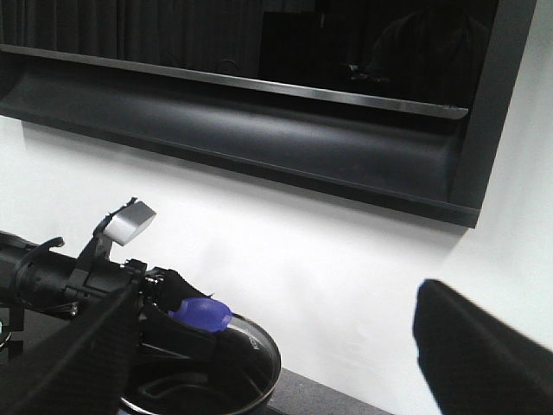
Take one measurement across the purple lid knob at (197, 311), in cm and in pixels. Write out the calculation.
True size: about 5.5 cm
Opposite edges: (180, 305), (229, 322)
Apparent size = sqrt((229 - 180)^2 + (322 - 305)^2) = 52 px
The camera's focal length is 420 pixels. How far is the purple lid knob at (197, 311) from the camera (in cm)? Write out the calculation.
Depth = focal length * true size / apparent size = 420 * 5.5 / 52 = 44.4 cm
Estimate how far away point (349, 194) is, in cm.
55.2
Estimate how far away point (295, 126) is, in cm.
58.7
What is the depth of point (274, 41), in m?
0.58
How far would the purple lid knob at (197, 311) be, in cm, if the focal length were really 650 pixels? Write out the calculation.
Depth = focal length * true size / apparent size = 650 * 5.5 / 52 = 68.8 cm
